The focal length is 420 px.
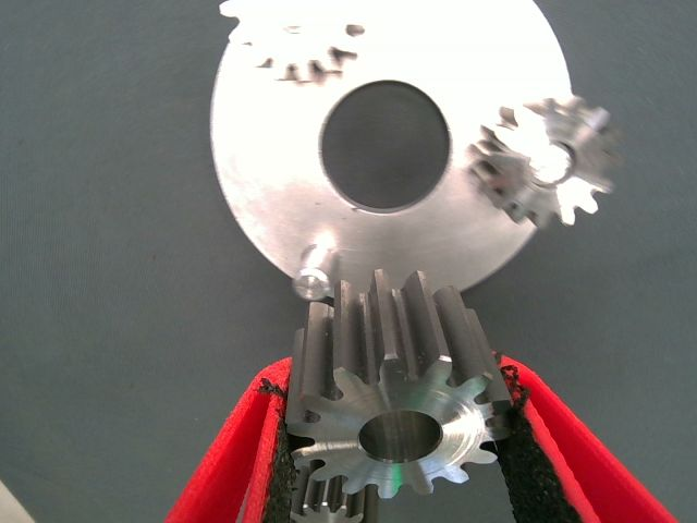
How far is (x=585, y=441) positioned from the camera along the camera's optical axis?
0.216 ft

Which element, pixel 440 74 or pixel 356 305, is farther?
pixel 440 74

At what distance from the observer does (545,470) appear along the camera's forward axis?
0.220 ft

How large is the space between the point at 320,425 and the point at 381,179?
114mm

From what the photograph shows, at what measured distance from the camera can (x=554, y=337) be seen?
19.5cm

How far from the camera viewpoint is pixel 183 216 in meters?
0.19

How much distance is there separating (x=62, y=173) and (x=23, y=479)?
20.8cm

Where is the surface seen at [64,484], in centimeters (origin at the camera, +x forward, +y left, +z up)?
(26.1, 18.2, -14.4)

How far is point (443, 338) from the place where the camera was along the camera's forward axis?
0.07 meters

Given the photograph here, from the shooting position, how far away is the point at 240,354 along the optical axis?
0.699 ft

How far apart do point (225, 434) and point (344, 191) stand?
0.12 m

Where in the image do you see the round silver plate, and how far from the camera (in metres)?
(261, 162), 0.167 metres

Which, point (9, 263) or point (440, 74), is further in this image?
point (9, 263)

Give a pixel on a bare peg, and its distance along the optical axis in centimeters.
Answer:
(314, 277), 16.0 centimeters

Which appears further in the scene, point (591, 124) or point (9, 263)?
point (9, 263)

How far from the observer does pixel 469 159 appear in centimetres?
15.9

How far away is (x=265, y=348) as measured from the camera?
0.21 meters

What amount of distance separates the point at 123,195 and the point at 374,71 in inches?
4.79

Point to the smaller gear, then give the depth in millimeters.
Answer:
[376,327], 78 millimeters

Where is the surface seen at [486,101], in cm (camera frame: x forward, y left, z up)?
(15.0, -4.7, 5.5)
